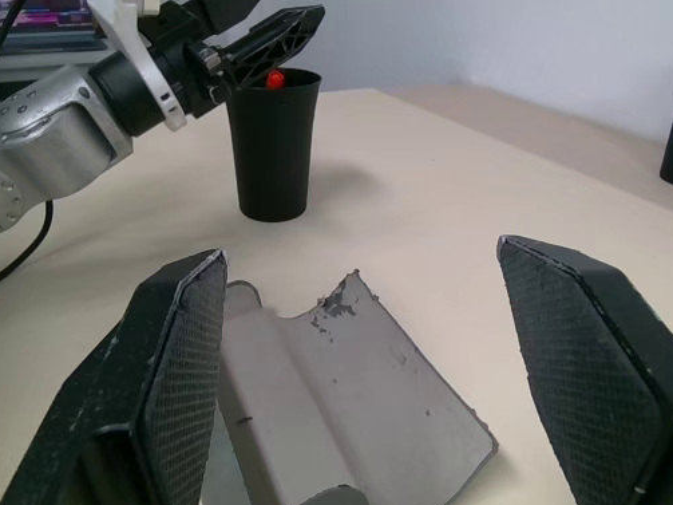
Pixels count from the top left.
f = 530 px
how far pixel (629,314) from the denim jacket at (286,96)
I can't find the denim jacket in this picture.

At what distance from the camera does pixel (311,229) appear?
approx. 434 mm

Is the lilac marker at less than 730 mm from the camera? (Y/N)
I don't see a lilac marker.

Give the depth of pixel (177,48) relative to the camera.
approx. 298 mm

